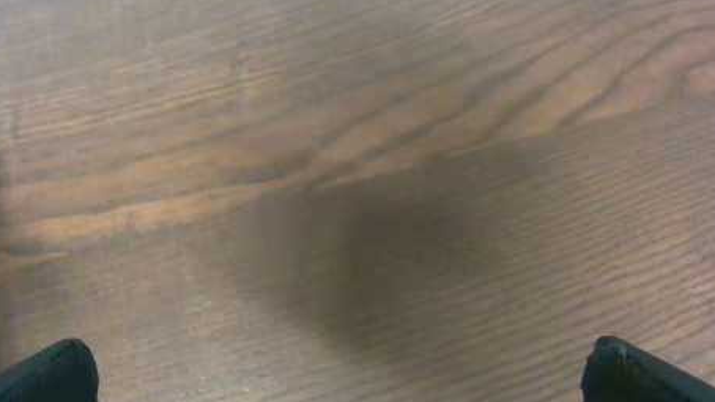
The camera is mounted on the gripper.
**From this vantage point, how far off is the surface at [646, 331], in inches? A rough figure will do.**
10 inches

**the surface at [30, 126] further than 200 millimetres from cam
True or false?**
true

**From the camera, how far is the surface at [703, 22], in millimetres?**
327 millimetres

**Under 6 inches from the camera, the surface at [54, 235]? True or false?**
false

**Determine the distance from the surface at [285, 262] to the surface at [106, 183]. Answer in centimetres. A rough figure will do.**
12 centimetres

